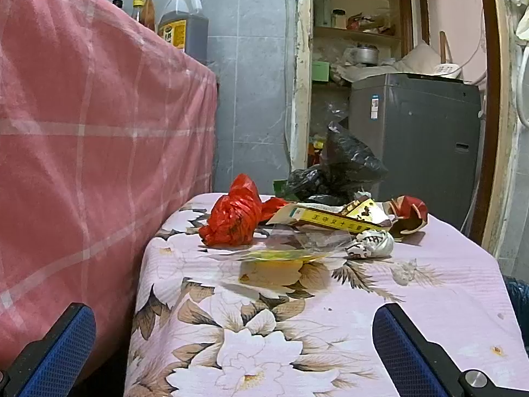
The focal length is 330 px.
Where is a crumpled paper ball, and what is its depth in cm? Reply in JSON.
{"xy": [370, 246], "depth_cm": 32.5}
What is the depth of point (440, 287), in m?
0.284
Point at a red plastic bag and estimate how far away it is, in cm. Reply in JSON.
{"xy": [231, 219], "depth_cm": 35.8}
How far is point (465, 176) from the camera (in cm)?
116.3
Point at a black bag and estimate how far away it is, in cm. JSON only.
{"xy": [338, 166], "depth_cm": 43.2}
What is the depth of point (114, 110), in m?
0.291
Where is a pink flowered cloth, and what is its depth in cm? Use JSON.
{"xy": [283, 389], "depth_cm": 17.5}
